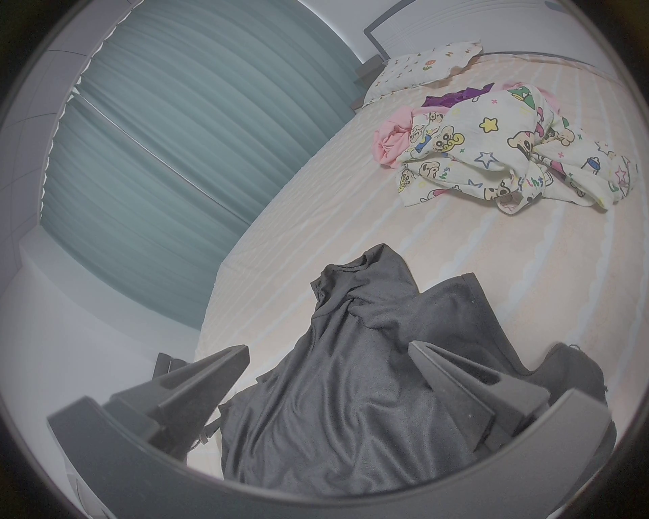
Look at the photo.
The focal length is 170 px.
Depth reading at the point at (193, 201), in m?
about 1.212 m

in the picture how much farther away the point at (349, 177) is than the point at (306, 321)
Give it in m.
about 0.186 m

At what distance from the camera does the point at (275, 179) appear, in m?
about 1.330 m

